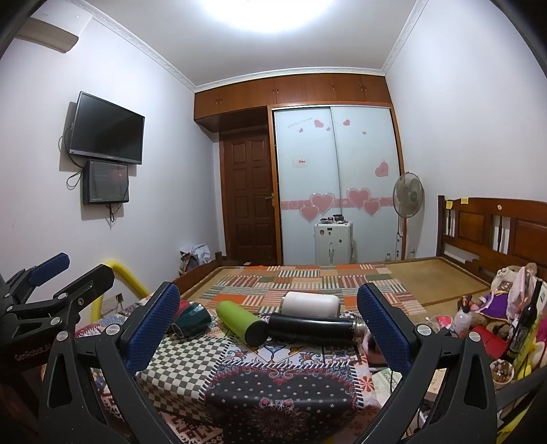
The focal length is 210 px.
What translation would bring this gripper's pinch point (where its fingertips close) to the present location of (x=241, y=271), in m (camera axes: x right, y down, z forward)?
(-0.195, 0.300, 1.430)

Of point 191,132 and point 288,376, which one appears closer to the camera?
point 288,376

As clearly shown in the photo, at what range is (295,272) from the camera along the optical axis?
144.2 cm

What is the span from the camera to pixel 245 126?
9.451 feet

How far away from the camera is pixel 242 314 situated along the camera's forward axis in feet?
1.474

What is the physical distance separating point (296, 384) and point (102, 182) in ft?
4.894

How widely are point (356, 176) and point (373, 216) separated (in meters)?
0.500

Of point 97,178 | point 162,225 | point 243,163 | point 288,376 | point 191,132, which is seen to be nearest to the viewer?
point 288,376

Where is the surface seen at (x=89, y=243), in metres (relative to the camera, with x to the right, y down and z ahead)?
(-1.155, 0.107, 1.005)

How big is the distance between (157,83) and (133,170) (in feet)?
3.354

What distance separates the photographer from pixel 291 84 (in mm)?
2147

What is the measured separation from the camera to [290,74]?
6.913 ft

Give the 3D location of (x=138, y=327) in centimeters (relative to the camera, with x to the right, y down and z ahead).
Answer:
(-5.4, 4.2, 6.9)

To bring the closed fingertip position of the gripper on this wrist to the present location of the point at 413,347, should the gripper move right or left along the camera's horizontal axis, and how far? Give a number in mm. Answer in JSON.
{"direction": "right", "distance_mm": 55}

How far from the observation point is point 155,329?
0.079m

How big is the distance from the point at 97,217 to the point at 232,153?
7.587 feet

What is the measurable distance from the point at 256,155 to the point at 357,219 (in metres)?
1.701

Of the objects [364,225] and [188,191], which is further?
[188,191]

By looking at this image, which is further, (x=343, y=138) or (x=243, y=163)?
(x=243, y=163)

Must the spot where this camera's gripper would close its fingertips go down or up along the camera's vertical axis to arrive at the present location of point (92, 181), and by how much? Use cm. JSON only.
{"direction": "up", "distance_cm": 32.4}

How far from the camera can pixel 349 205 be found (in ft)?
7.308

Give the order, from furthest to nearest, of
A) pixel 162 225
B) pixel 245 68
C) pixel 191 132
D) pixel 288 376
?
pixel 191 132 > pixel 245 68 > pixel 162 225 > pixel 288 376

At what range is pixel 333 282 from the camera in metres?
1.192

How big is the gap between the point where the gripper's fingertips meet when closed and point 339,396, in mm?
276

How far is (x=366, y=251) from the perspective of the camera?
2226 millimetres

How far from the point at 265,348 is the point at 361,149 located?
2.329 metres

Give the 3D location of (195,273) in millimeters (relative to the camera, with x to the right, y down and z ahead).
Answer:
(-469, 303, 1301)
